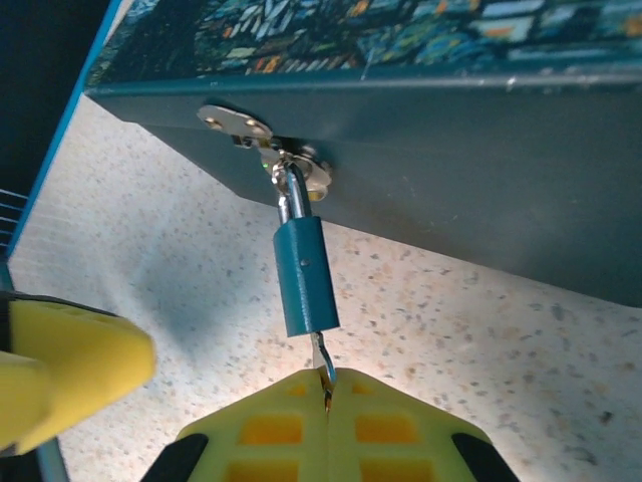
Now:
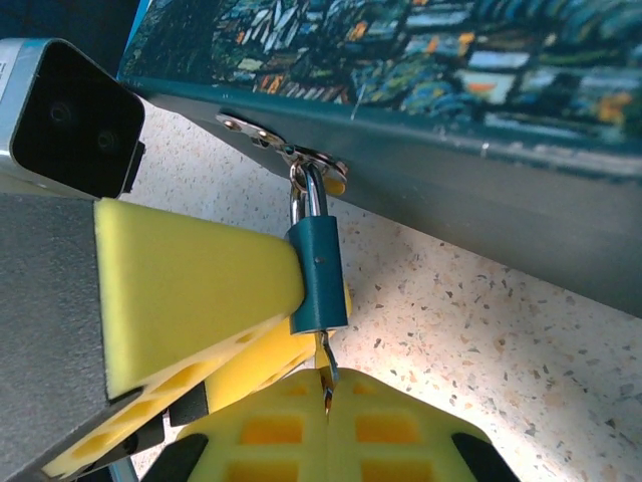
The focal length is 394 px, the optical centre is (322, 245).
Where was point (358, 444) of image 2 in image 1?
on the gripper
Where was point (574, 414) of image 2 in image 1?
hidden
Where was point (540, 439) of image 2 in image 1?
hidden
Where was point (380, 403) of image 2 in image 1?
on the gripper
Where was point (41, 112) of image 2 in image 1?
out of view
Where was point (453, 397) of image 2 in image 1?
hidden
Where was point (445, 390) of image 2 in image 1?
hidden
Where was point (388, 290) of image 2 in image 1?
hidden
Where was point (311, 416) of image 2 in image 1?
on the gripper
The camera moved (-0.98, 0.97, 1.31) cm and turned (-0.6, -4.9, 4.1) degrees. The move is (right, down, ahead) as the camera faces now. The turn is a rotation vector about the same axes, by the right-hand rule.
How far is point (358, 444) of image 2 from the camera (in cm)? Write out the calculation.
In image 1: it moves with the camera, so can't triangulate
Depth by eye ~ 6.1 cm
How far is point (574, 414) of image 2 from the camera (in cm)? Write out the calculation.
In image 1: hidden, so can't triangulate
Depth by eye ~ 10.7 cm
